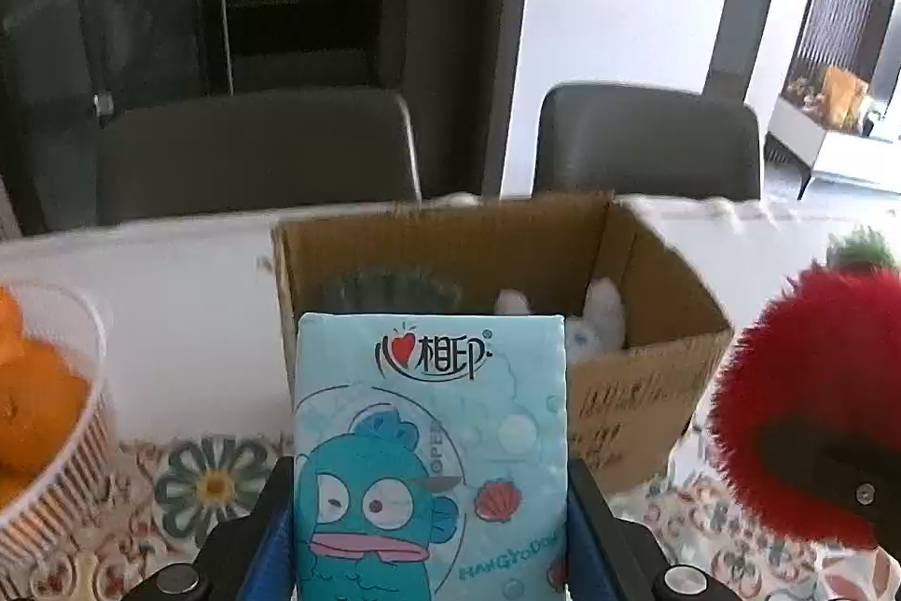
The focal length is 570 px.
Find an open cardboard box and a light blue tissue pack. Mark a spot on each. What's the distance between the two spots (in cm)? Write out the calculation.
Open cardboard box: pixel (661, 365), depth ≈ 27.2 cm
Light blue tissue pack: pixel (430, 496), depth ≈ 9.7 cm
Gap across the image ≈ 11.7 cm
Depth gap = 27.2 - 9.7 = 17.5 cm
Distance = √(gap across the image² + depth gap²) = √(11.7² + 17.5²) = 21.1 cm
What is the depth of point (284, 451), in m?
0.39
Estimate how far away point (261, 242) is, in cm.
56.9
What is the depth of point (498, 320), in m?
0.10
